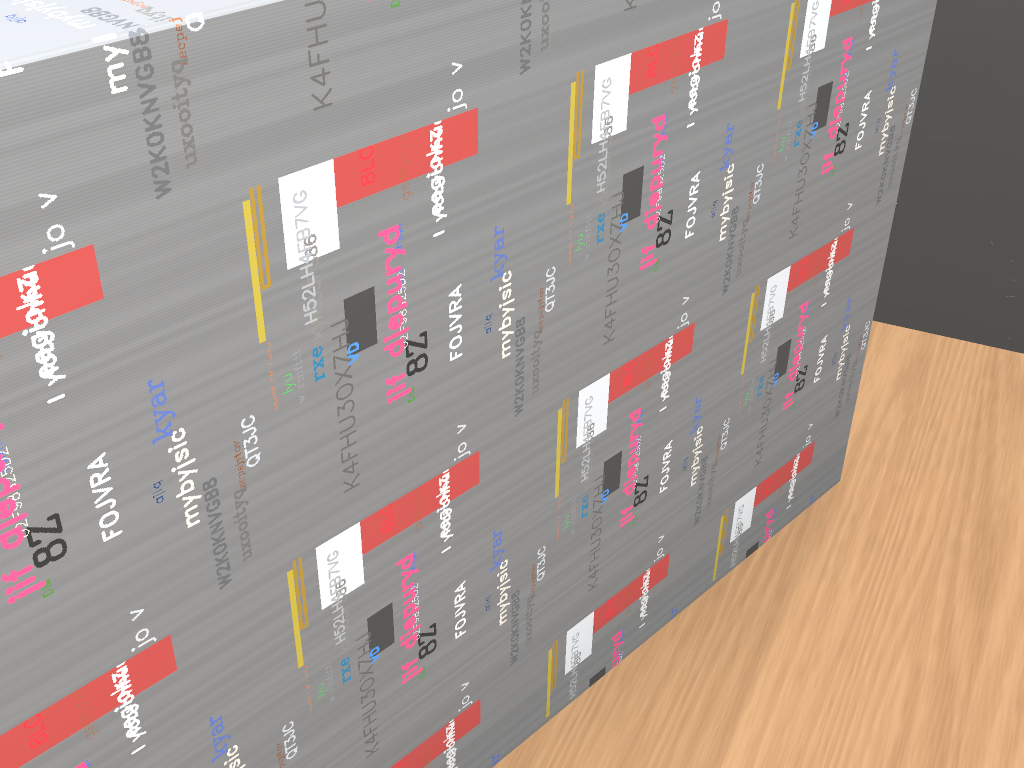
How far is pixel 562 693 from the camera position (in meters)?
0.30

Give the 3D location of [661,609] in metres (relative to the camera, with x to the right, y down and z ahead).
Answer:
(0.039, 0.059, 0.321)

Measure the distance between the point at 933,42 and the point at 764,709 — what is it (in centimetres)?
45.4

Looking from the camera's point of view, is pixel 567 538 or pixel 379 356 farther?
pixel 567 538

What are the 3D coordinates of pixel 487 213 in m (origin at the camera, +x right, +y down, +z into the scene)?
(-0.004, -0.029, 0.207)

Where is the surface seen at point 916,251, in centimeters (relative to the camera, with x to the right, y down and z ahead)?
(23.2, -7.6, 70.1)

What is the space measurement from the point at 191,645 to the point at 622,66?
12.4 centimetres

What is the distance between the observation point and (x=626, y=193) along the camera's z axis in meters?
0.23

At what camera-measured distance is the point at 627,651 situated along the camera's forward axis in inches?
12.44

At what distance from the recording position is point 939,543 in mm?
357

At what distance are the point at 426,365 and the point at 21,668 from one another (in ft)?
0.26

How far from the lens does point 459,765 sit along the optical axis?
275 millimetres

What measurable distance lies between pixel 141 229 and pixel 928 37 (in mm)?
220

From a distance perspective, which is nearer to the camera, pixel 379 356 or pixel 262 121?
pixel 262 121

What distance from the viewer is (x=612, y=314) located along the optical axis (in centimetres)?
24.8

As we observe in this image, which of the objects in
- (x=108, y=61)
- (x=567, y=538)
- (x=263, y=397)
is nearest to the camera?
(x=108, y=61)

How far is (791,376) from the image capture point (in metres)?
0.32

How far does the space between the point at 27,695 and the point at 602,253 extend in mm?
127

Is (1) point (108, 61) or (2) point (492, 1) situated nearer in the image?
(1) point (108, 61)

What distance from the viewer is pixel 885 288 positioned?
2.364ft

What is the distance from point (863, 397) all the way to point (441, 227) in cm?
25.9

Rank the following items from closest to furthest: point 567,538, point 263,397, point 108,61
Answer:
point 108,61
point 263,397
point 567,538

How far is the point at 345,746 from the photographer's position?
0.24 meters
